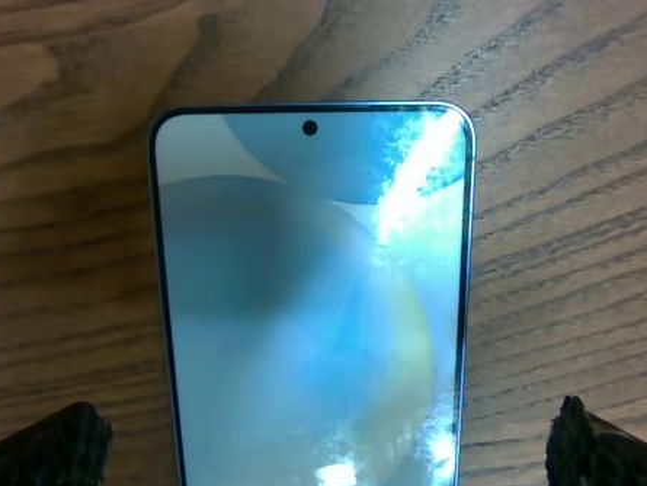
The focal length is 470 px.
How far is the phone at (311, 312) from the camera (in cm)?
11.5
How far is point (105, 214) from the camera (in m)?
0.12
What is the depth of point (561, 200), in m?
0.12
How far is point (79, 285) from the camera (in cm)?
12.4
